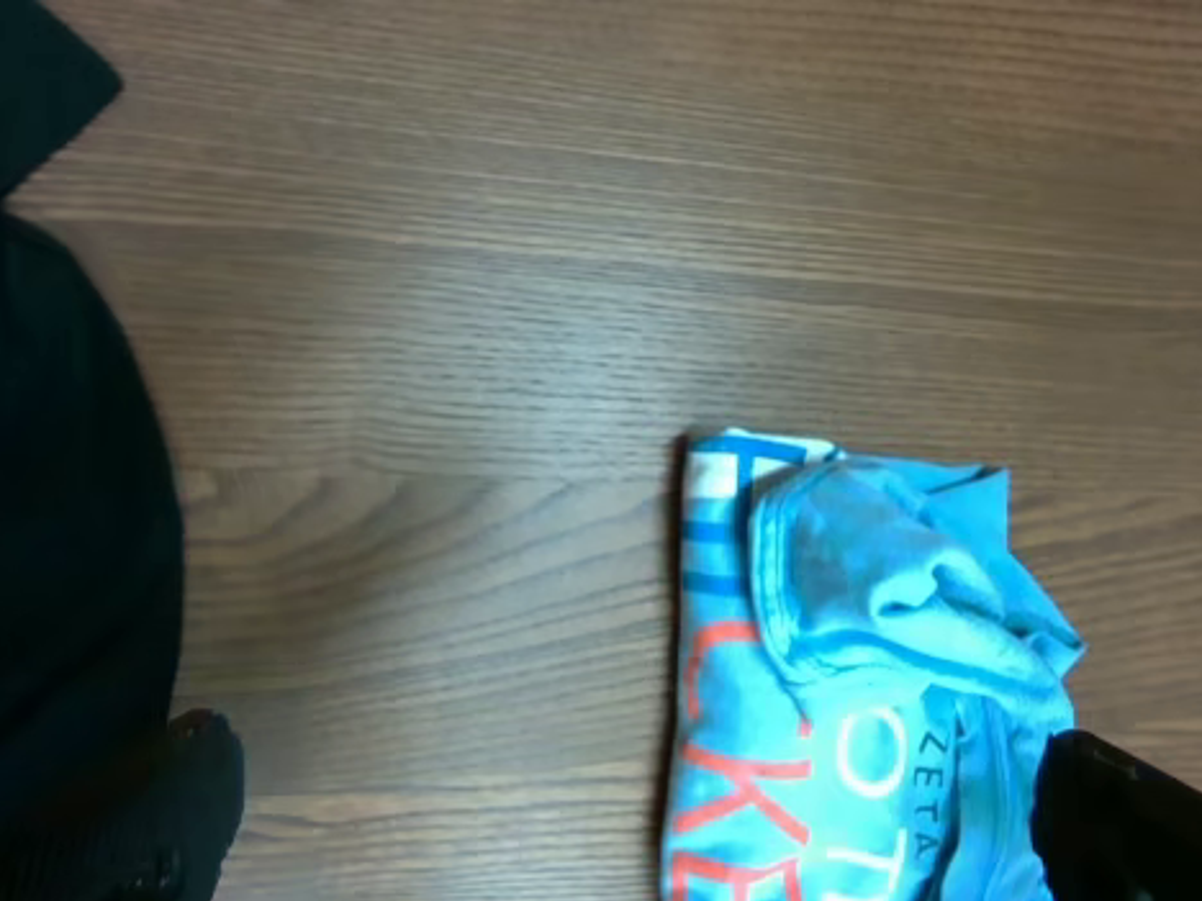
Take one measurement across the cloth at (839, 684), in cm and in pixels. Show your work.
Real size ≈ 15.7 cm
Opposite edges: (678, 675), (1068, 698)
Apparent size = √((1068 − 678)² + (698 − 675)²) = 391 px
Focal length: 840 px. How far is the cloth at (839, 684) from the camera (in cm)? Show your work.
Depth = focal length × real size ÷ apparent size = 840 × 15.7 ÷ 391 = 33.7 cm
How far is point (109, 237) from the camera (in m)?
0.289
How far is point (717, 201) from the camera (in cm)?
35.3
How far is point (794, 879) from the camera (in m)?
0.334
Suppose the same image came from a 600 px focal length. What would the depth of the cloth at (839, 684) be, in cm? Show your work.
Depth = focal length × real size ÷ apparent size = 600 × 15.7 ÷ 391 = 24.1 cm
